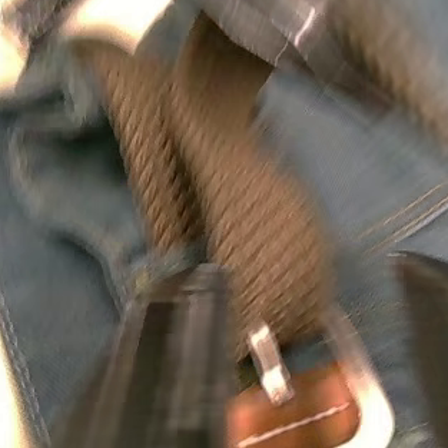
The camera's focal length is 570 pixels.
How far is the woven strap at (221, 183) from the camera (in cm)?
14.6
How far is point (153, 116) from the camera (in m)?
0.149
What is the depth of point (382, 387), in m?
0.151
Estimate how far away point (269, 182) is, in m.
0.136
